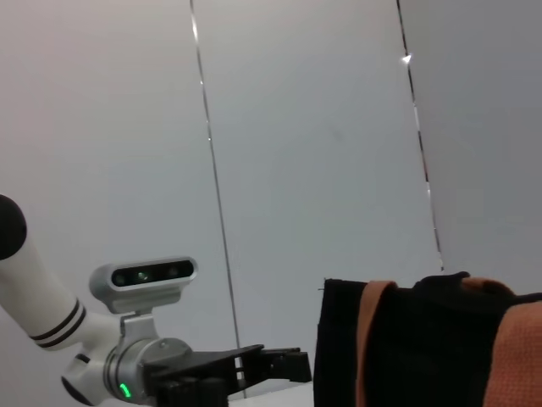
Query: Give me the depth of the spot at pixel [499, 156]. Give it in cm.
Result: 70.5
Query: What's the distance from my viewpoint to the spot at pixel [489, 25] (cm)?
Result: 68.3
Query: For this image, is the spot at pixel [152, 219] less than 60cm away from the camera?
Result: No
